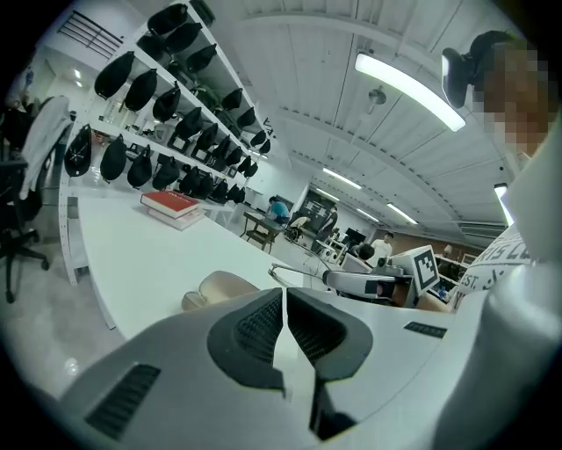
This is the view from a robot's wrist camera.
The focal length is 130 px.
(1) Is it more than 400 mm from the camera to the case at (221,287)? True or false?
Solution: False
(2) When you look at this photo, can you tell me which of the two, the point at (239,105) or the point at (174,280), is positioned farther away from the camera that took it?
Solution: The point at (239,105)
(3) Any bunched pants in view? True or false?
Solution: False
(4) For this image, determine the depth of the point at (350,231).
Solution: 4263 mm
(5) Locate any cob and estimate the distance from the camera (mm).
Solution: Not in frame
